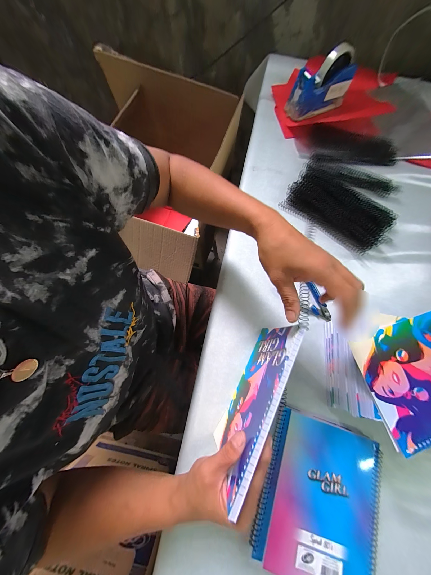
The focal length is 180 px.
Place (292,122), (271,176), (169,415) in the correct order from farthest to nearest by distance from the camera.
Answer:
(292,122) → (271,176) → (169,415)

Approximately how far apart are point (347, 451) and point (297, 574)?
165 mm

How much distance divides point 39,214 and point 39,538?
0.341m

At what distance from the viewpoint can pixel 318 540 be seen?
0.852 feet

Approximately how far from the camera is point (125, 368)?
0.262m

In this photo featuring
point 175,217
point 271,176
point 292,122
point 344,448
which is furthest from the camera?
point 175,217

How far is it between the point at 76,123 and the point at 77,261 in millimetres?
118

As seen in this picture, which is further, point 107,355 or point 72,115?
point 107,355

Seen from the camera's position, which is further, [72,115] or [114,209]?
[114,209]

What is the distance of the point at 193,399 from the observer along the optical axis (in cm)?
32.3

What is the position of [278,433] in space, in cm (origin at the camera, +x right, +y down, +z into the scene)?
(10.4, 24.0, 30.2)

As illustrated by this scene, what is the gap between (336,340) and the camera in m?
0.335

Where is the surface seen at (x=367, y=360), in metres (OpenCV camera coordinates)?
(0.214, 0.102, 0.259)

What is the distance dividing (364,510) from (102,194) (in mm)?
550

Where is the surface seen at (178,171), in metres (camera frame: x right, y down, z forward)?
(-0.054, -0.168, 0.267)

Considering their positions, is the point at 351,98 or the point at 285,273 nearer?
the point at 285,273

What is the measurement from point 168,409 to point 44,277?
367 millimetres

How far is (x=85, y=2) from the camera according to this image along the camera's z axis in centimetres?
60.6

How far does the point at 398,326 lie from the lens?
275mm

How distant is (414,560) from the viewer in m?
0.270

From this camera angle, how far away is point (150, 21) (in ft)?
2.034

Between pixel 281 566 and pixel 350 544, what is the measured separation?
0.102 meters

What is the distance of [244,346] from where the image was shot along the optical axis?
1.135ft
